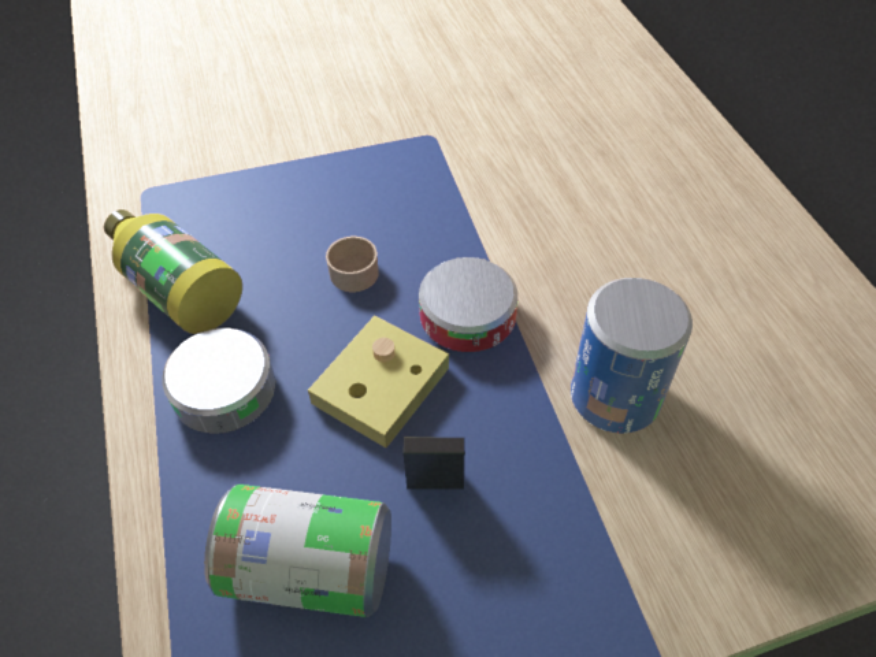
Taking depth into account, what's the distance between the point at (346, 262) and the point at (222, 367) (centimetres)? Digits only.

17

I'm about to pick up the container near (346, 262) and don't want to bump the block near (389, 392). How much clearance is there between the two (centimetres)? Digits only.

5

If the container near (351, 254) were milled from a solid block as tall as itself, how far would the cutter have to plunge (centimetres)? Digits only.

2

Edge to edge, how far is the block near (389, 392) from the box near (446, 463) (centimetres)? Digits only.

3

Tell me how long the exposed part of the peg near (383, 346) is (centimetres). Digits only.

1

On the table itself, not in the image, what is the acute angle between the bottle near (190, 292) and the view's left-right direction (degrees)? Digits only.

42

